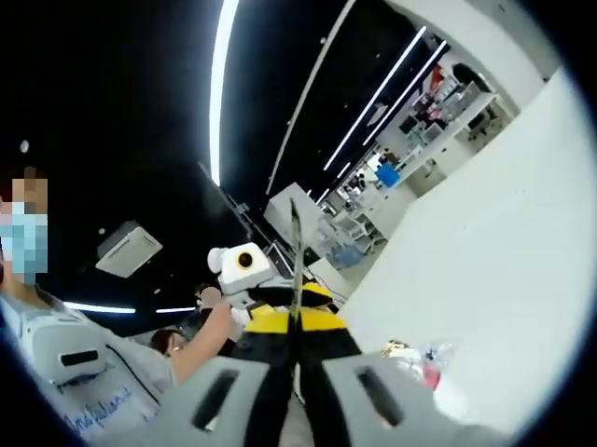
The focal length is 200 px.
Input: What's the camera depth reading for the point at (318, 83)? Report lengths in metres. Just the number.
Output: 2.56
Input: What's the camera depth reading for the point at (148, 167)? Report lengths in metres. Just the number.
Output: 1.70
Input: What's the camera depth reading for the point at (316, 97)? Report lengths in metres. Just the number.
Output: 2.85
